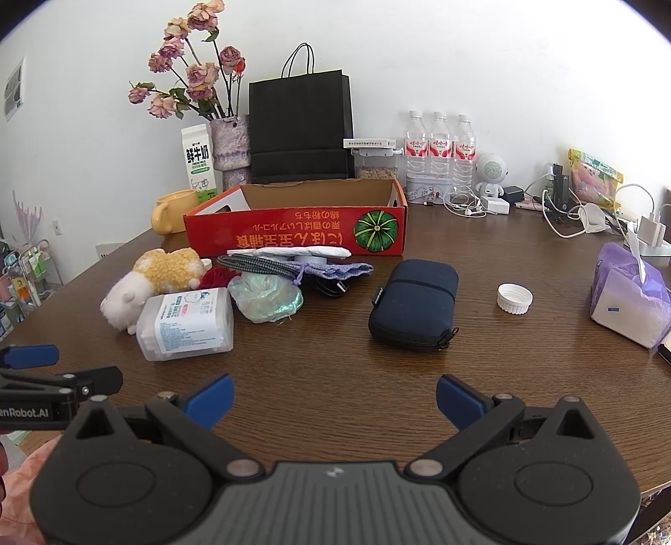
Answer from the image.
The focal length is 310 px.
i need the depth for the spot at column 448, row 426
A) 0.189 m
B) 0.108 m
A)

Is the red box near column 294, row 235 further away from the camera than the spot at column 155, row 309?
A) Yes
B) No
A)

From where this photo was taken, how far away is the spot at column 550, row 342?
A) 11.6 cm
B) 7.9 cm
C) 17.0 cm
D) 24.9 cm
D)

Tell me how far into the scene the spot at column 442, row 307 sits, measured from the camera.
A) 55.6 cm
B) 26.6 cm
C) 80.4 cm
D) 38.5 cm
B)

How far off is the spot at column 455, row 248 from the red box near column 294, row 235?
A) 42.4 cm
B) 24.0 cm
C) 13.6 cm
B)

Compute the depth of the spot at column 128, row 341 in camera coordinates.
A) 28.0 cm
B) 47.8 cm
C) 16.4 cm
A)

